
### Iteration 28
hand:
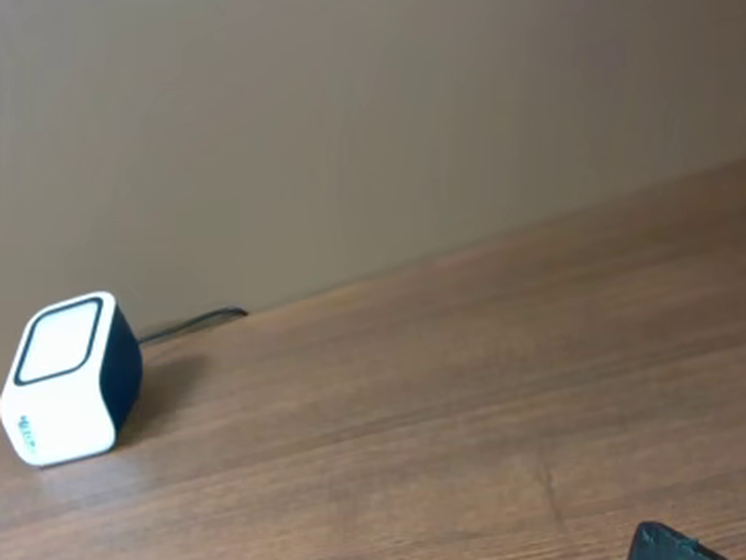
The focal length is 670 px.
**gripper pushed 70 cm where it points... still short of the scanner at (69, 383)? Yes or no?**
no

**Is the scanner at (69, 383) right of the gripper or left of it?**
left


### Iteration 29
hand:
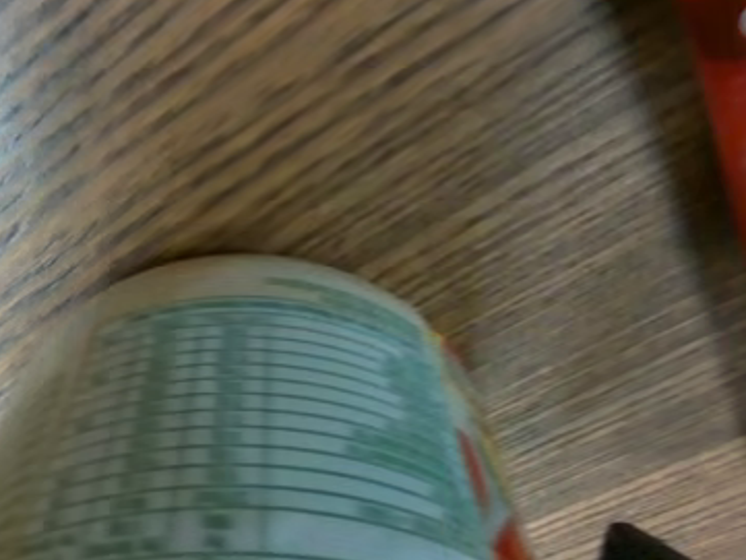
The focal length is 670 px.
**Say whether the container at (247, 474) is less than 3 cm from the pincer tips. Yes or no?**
no

